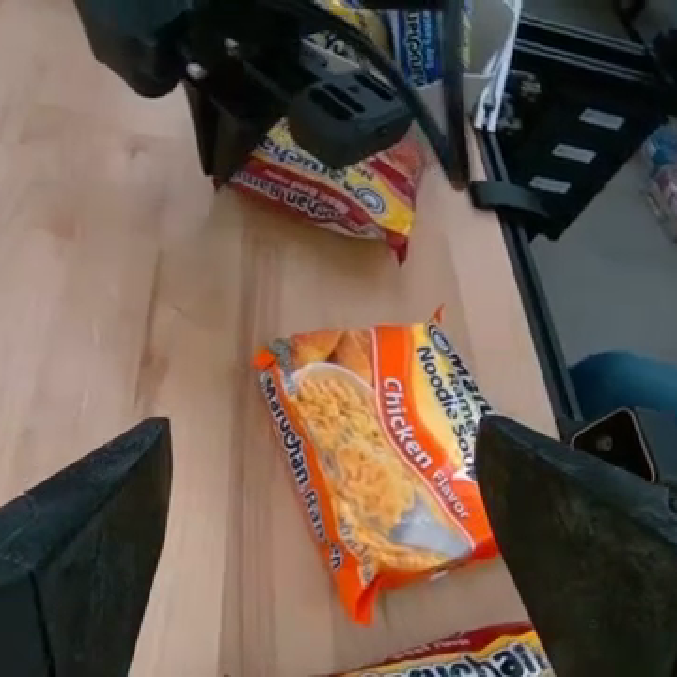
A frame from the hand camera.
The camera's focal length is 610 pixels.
The off-center distance of the orange chicken packet from the gripper centerline is 35 mm to the right.
Counting only the direction the gripper points, the orange chicken packet is ahead of the jaw tips by 136 mm.
Relative to where the jaws point in the wrist view, the orange chicken packet is 83 mm down.
